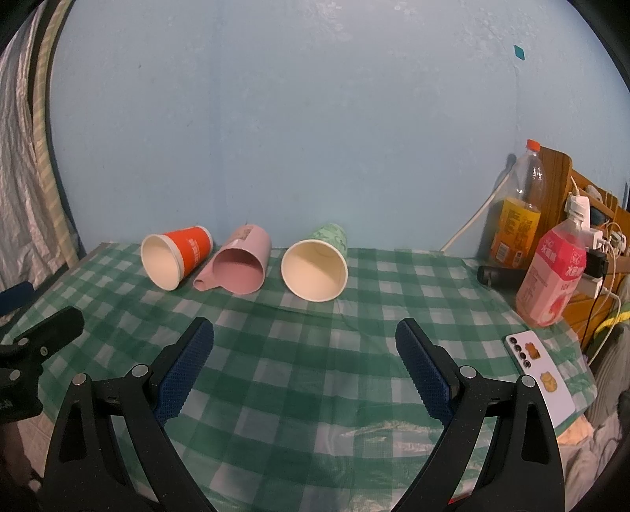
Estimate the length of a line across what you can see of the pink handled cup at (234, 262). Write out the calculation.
True span ≈ 7.6 cm
Opposite edges: (219, 250), (262, 284)
Span in pixels = √((262 − 219)² + (284 − 250)²) = 55 px
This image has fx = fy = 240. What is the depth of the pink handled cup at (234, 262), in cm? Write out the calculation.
Distance = focal length × true span / span in pixels = 240 × 7.6 / 55 = 33.2 cm
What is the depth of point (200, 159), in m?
0.378
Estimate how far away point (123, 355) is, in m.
0.212
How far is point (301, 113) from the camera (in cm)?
33.5
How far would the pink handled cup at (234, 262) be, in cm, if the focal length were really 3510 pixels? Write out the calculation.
Distance = focal length × true span / span in pixels = 3510 × 7.6 / 55 = 485.0 cm
